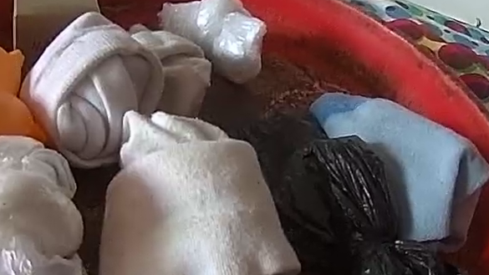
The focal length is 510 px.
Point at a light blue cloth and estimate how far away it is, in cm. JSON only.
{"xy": [412, 155], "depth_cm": 22.3}
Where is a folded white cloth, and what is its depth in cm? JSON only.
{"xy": [195, 214], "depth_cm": 16.0}
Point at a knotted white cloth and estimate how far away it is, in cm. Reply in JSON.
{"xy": [103, 89], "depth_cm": 18.2}
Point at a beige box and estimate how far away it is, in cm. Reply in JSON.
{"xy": [57, 5], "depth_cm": 22.0}
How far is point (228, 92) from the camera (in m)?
0.287
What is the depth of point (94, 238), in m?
0.188
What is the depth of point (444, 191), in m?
0.212
